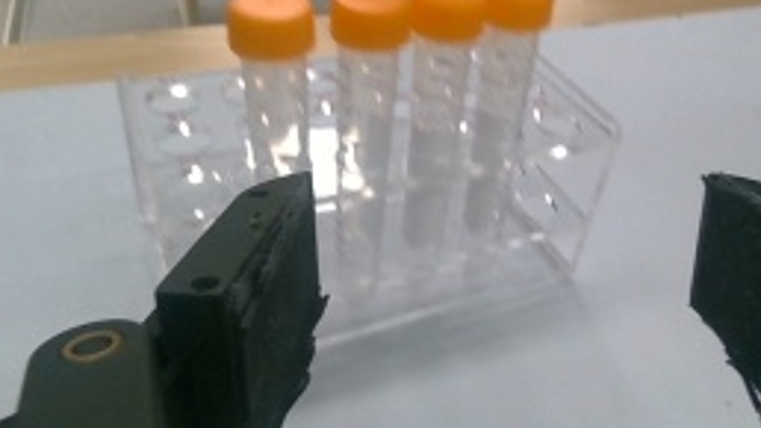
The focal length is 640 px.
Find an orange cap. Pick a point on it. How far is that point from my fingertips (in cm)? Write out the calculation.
Where the fingertips would meet: pixel (498, 221), depth: about 11.2 cm
Orange cap: pixel (269, 25), depth: about 15.0 cm
Ahead = object depth - fingertip depth = 15.0 - 11.2 = 3.8 cm
Right of the fingertips: about -5.0 cm
Down from the fingertips: about -4.5 cm
Total distance = sqrt(ahead^2 + right^2 + down^2) = sqrt(3.8^2 + (-5.0)^2 + (-4.5)^2) = 7.7 cm
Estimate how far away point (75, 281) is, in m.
0.238
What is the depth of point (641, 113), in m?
0.379
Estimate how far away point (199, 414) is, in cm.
7.4
